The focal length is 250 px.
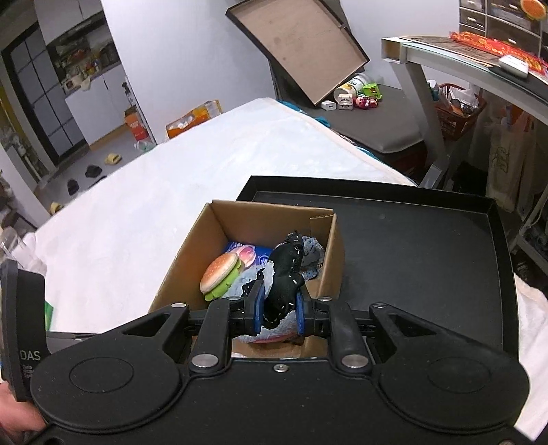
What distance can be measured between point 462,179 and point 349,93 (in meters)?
0.427

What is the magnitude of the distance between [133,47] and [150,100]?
1.188 feet

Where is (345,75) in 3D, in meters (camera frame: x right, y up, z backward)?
(0.208, 0.489, -0.701)

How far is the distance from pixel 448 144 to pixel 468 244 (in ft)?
1.397

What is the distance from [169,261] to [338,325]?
342 millimetres

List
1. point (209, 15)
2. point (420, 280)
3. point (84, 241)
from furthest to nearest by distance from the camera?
point (209, 15)
point (84, 241)
point (420, 280)

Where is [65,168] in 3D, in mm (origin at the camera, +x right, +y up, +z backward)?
(-2362, 637, -2001)

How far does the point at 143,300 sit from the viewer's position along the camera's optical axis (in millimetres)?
320

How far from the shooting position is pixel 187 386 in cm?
4.7

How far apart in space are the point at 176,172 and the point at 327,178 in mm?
347

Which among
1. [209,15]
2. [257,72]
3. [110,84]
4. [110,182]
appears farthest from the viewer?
[110,84]

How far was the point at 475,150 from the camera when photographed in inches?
23.90

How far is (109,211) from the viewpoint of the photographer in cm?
49.7

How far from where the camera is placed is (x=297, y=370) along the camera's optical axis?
54mm

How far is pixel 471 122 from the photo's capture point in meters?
0.438

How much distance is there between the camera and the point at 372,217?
0.343 meters

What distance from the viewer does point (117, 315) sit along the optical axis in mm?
308

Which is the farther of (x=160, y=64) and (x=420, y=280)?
(x=160, y=64)

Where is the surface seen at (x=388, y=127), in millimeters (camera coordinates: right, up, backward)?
(265, 244, -555)

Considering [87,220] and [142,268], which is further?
[87,220]

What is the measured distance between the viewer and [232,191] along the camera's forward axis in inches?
17.44

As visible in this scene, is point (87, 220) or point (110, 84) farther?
point (110, 84)

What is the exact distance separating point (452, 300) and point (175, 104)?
1575mm
